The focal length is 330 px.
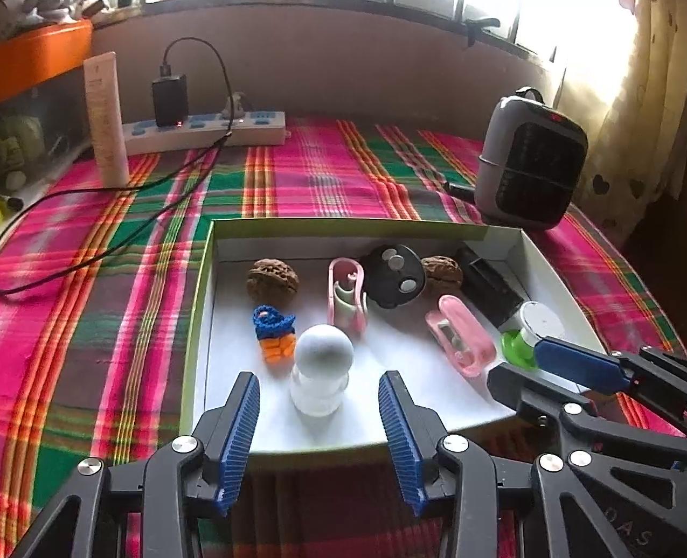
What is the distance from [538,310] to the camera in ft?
0.609

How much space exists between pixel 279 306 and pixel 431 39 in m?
0.568

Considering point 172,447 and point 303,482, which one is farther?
point 303,482

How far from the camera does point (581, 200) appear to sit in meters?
0.663

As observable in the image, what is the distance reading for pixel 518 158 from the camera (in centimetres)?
27.2

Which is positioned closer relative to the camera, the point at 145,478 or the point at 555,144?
the point at 145,478

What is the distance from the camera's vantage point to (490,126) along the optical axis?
28.0 cm

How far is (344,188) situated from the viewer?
31.6cm

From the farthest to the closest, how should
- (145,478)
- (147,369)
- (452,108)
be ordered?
(452,108) > (147,369) > (145,478)

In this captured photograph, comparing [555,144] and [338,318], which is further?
[555,144]

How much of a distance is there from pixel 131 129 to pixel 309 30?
12.54 inches

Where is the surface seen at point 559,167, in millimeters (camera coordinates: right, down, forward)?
(219, -115, 271)

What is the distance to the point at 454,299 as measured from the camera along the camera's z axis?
0.189 metres

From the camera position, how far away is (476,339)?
173mm

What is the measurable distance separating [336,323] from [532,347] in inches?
4.98

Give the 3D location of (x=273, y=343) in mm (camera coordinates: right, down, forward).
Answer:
(-36, 34, 167)

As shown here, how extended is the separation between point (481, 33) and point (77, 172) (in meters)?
0.726

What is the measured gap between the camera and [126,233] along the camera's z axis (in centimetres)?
23.3

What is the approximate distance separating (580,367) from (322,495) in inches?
5.53

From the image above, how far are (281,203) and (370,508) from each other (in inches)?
9.60

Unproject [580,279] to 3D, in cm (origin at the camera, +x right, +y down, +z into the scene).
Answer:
(24.9, -0.3, 28.3)

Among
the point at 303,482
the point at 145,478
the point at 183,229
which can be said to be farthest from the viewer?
the point at 183,229

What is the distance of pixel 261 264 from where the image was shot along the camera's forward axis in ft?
0.622
